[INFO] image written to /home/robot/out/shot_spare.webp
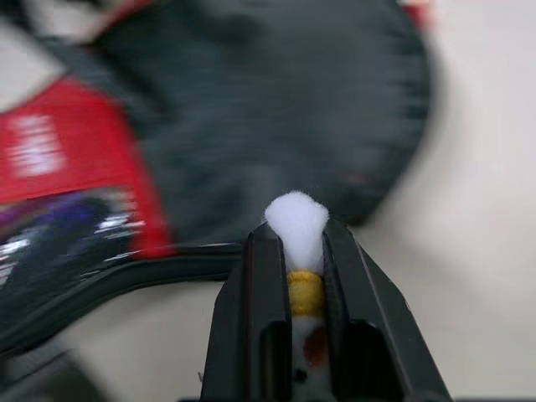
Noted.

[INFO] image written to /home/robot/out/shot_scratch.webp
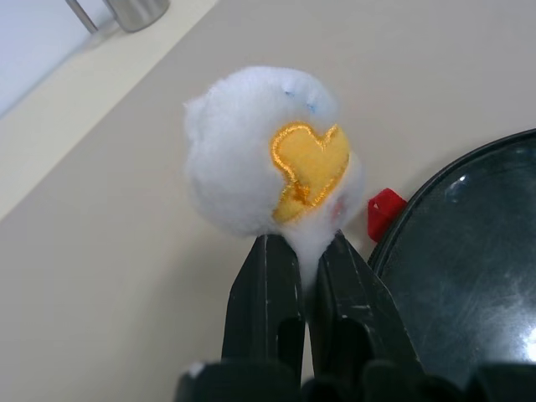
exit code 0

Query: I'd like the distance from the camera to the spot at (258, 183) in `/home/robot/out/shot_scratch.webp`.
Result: 7.7cm
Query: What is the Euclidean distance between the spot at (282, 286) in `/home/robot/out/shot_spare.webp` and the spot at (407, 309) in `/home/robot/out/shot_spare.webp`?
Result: 2.5cm
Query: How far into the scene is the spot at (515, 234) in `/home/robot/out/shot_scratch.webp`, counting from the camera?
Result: 14.5cm
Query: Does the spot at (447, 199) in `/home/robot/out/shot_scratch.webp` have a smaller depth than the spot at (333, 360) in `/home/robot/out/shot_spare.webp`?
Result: No
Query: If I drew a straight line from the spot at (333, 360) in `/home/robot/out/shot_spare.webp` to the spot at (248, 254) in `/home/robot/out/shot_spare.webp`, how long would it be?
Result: 2.8cm
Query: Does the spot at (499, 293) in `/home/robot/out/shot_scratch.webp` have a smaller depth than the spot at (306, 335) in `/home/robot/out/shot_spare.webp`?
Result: No
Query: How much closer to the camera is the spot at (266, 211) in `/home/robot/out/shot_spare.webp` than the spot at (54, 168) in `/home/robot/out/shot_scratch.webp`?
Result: 24.8cm
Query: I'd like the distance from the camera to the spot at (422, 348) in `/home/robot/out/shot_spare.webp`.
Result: 5.7cm
